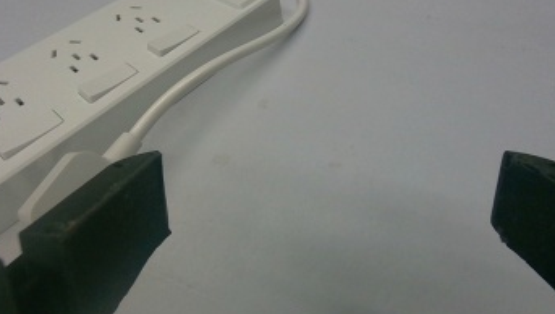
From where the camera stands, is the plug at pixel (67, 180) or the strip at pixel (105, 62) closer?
the plug
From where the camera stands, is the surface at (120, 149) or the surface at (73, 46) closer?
the surface at (120, 149)
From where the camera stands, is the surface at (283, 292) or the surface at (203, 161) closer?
the surface at (283, 292)
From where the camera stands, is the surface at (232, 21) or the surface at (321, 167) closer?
the surface at (321, 167)
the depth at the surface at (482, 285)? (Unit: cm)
~13.6 centimetres
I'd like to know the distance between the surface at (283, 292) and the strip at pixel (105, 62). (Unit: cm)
~16.0 centimetres
